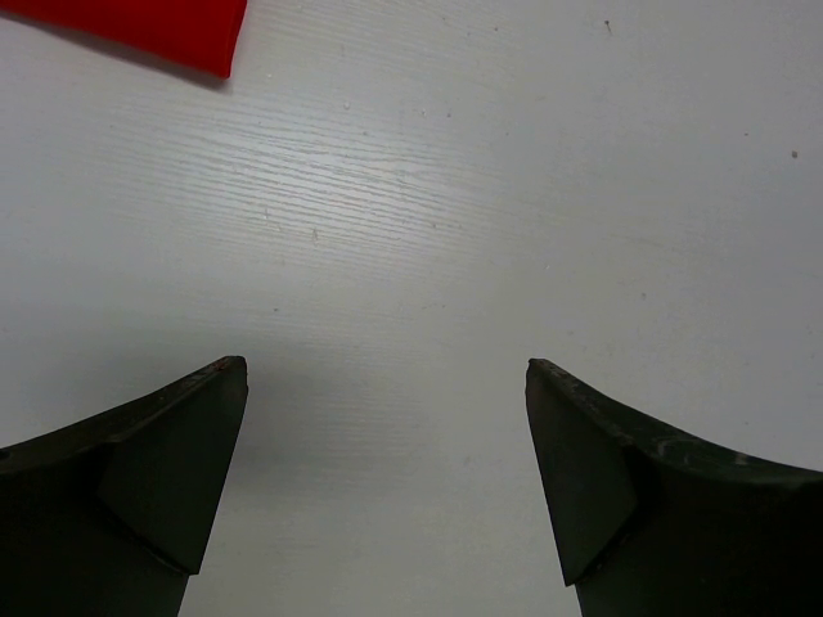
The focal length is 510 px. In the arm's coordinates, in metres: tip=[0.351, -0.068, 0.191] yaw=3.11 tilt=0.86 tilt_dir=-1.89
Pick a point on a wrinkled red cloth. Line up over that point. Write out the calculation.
Wrinkled red cloth: at (193, 32)
Spot straight below the gripper: (306, 320)
Error right in the image ≈ -0.061 m
Error up in the image ≈ 0.154 m
Image right, in the arm's axes = (cos(yaw), sin(yaw)) = (cos(3.11), sin(3.11)) = (-1.000, 0.032)
Image up, in the arm's axes = (-sin(yaw), cos(yaw)) = (-0.032, -1.000)
Move = error right × image right + error up × image up = -0.061 × (-1.000, 0.032) + 0.154 × (-0.032, -1.000) = (0.056, -0.156) m
Target = tip + move = (0.351, -0.068) + (0.056, -0.156) = (0.407, -0.224) m
Length of the move = √(0.056² + (-0.156)²) = 0.166 m
Lined up before the move (within 0.02 m)? 0.166 ≥ 0.02, so no
